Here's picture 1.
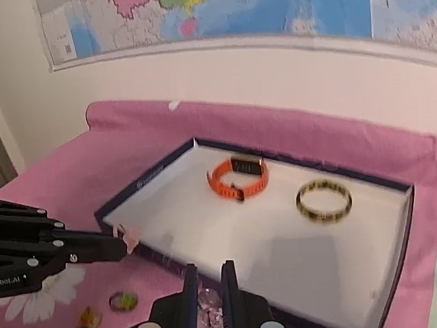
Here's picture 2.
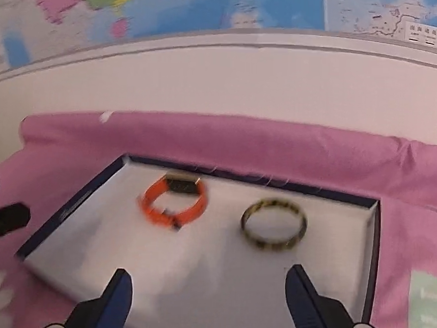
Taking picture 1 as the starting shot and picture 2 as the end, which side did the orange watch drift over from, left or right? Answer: Right
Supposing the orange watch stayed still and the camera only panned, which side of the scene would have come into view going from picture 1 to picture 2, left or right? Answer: Right
